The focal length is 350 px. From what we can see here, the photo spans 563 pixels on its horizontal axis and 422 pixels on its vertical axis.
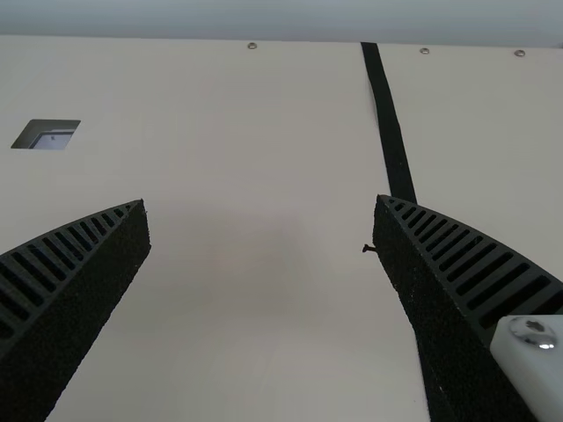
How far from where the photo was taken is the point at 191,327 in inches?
10.50

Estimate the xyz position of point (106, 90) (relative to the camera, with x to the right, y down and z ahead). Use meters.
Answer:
(-0.228, -0.157, 0.446)

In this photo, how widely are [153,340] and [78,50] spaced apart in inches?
18.12

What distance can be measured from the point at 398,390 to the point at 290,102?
1.090 feet

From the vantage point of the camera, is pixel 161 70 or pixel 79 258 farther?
pixel 161 70

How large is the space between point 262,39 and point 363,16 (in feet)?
0.524

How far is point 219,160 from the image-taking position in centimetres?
37.3

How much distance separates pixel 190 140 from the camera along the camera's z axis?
1.283 ft

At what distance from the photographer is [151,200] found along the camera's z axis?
1.116 feet

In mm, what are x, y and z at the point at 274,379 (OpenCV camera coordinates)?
(-5, 121, 246)

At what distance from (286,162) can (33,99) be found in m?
0.338

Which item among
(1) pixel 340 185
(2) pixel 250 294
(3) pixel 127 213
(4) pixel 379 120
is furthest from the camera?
(4) pixel 379 120

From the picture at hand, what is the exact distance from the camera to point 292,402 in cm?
23.7

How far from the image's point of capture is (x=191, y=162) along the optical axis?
371 millimetres

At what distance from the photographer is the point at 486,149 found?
1.264 ft

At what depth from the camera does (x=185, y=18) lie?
0.534m

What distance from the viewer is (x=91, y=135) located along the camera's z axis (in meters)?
0.395

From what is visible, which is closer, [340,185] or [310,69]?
[340,185]

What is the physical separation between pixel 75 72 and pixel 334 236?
16.69 inches

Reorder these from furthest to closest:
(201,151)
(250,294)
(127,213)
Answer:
(201,151) > (250,294) > (127,213)

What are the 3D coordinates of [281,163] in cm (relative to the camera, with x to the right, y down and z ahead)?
(0.0, -5.1, 37.0)

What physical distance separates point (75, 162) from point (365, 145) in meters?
0.317

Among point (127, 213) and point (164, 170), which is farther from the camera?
point (164, 170)
